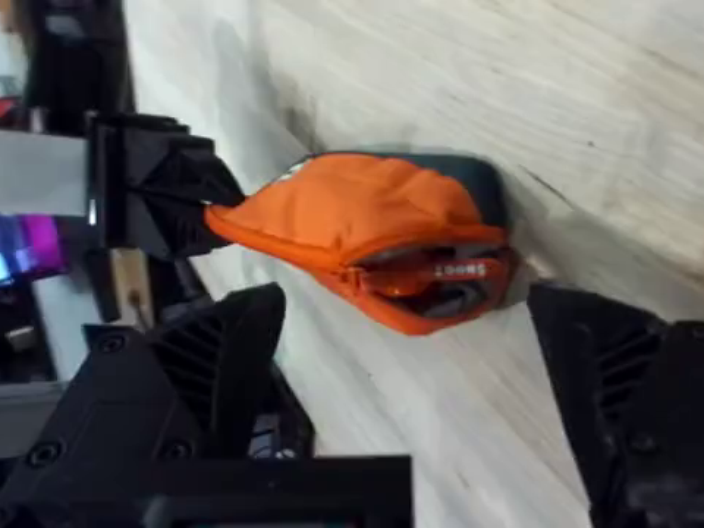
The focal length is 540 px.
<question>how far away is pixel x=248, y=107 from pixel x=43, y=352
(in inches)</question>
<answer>120.8 in or so.</answer>
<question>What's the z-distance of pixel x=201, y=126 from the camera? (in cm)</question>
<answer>Roughly 64.5 cm.</answer>
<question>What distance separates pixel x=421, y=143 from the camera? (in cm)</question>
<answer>I'd estimate 30.1 cm.</answer>
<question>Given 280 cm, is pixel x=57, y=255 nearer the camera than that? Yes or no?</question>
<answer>yes</answer>
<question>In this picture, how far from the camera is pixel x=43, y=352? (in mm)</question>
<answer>It's roughly 3077 mm from the lens.</answer>
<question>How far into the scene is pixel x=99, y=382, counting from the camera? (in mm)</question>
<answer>The depth is 133 mm.</answer>
